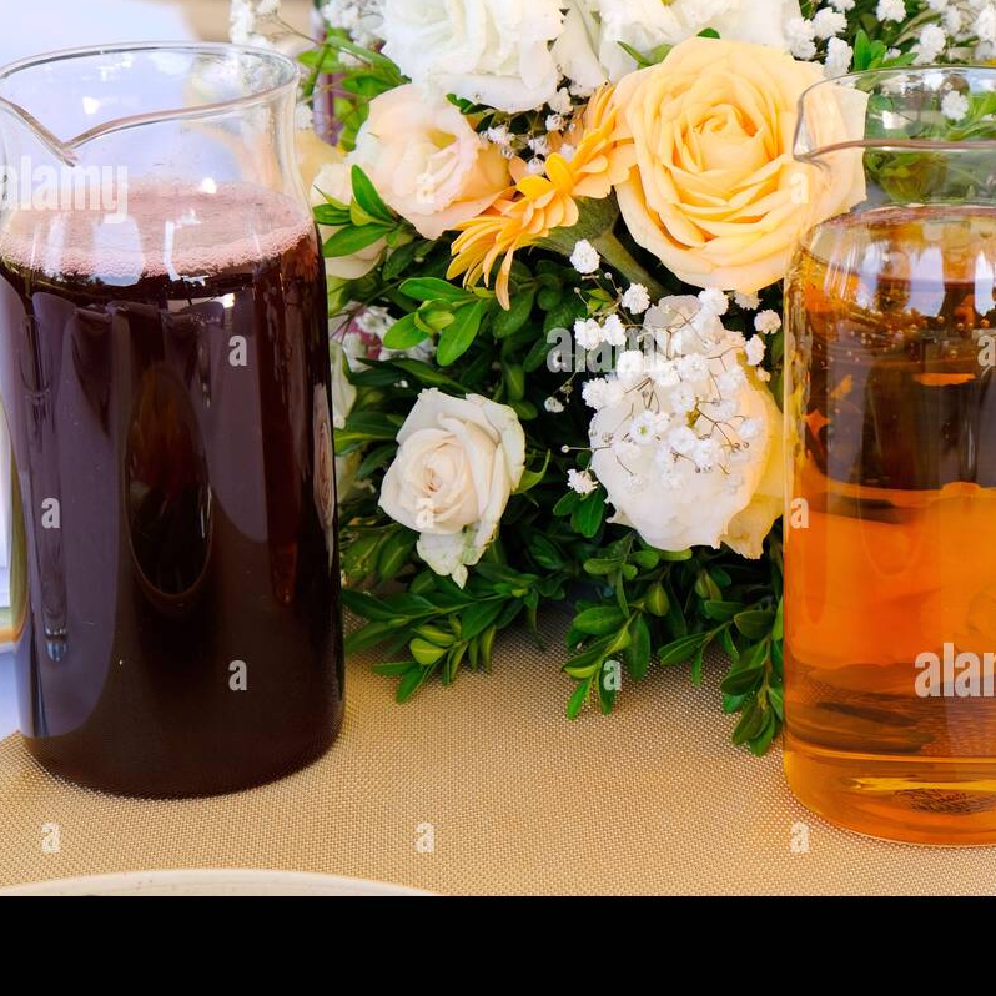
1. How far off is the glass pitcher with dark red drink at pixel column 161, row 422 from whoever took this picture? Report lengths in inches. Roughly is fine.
Approximately 33 inches.
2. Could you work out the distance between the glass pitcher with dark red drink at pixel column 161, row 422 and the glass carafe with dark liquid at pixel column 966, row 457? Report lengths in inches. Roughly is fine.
Approximately 9 inches.
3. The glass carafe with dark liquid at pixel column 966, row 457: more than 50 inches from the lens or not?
Nope.
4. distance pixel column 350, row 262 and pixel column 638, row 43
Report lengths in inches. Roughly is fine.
Approximately 5 inches.
